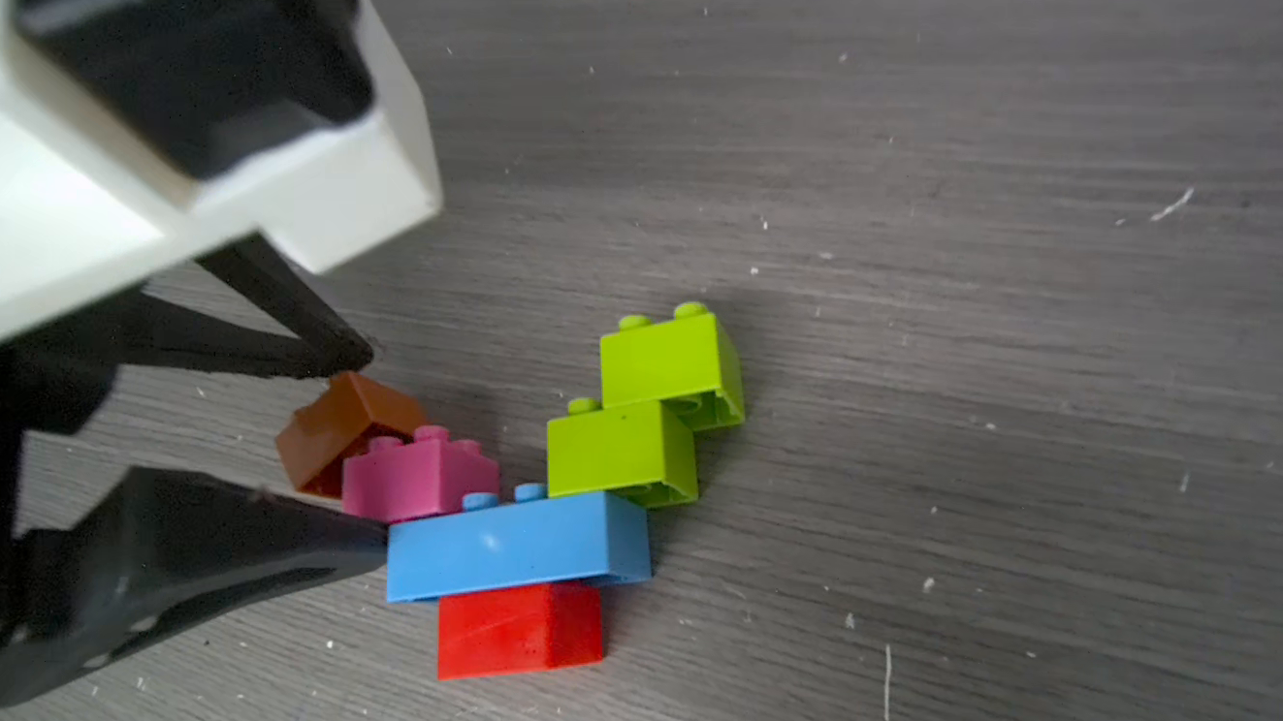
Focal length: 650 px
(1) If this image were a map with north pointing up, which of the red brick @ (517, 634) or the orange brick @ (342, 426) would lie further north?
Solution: the orange brick
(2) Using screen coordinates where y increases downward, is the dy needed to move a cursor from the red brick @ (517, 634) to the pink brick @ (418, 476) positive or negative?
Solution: negative
